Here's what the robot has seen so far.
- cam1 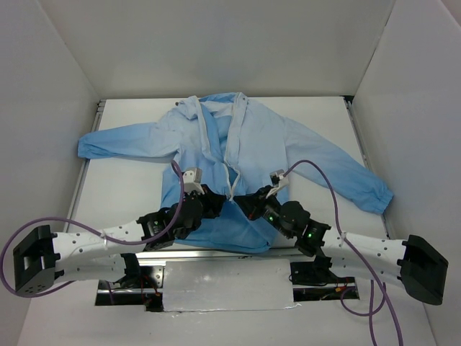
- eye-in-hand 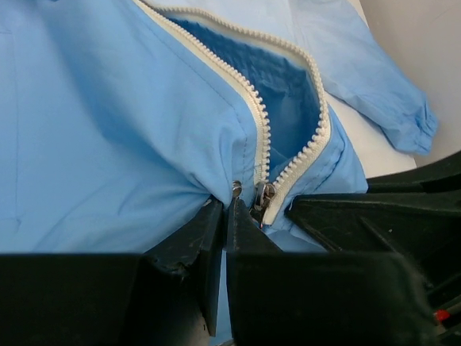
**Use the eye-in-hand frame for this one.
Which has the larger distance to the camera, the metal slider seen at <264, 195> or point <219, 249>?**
metal slider seen at <264, 195>

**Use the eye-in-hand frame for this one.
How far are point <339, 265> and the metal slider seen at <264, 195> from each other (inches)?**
4.2

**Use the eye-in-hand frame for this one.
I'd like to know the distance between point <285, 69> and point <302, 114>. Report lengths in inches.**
1.0

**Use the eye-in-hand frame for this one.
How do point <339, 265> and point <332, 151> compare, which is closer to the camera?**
point <339, 265>

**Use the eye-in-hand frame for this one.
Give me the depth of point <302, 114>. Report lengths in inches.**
6.7

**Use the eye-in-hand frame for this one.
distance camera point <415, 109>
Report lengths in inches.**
22.6

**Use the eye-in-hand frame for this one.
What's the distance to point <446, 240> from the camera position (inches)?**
5.9

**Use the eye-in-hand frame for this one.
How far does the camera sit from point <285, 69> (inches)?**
6.4

